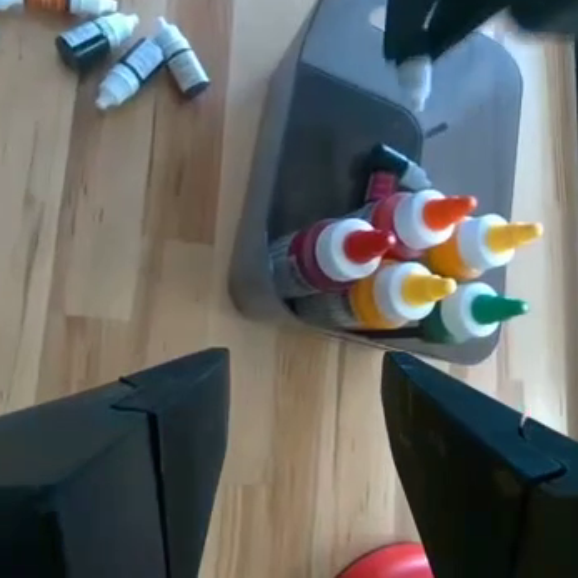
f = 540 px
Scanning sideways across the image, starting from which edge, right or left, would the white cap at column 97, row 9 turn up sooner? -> left
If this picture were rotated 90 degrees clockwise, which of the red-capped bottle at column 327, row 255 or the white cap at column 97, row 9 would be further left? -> the red-capped bottle
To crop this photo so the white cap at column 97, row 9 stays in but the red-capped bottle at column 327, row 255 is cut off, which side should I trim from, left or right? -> right
